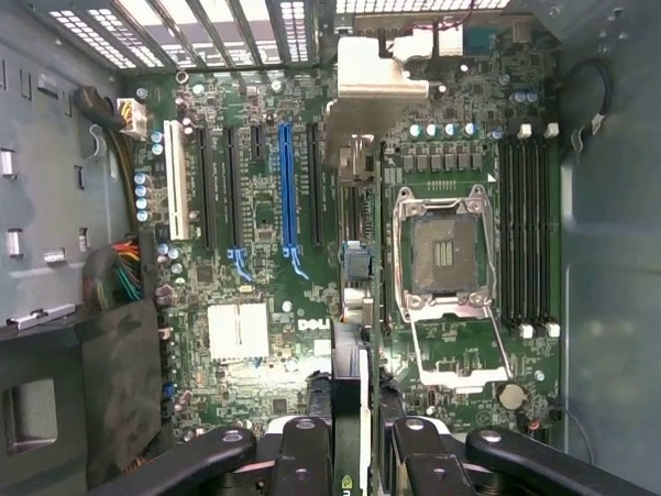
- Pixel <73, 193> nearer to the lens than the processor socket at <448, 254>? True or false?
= True.
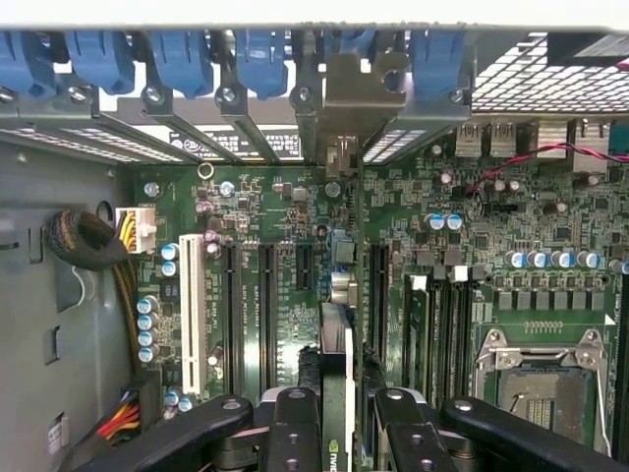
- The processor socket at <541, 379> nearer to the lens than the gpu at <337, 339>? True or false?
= False.
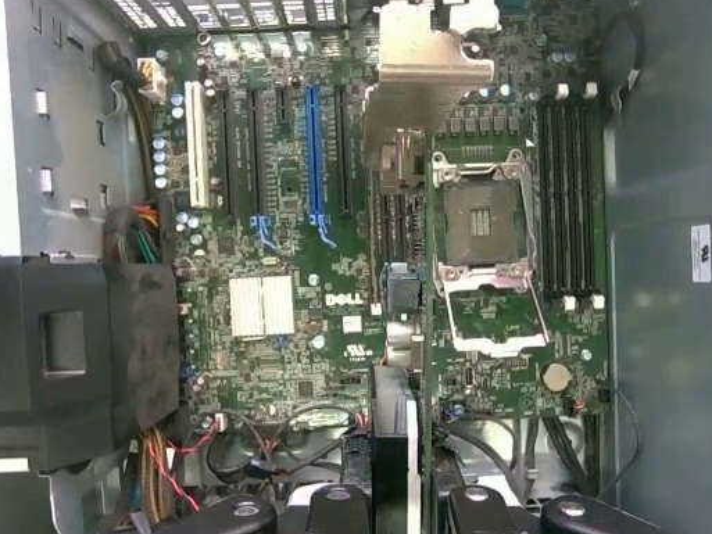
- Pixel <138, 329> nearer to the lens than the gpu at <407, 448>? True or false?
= False.
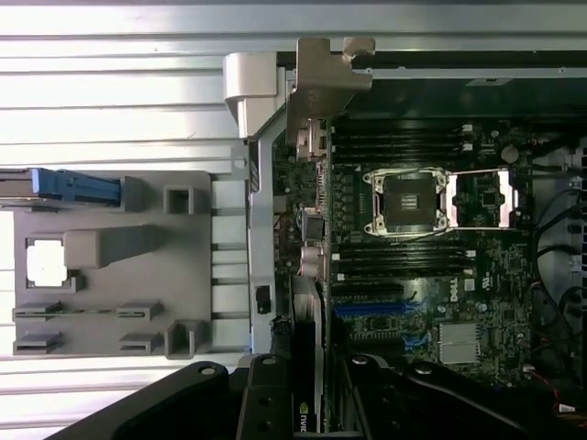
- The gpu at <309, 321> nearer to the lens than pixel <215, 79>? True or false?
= True.
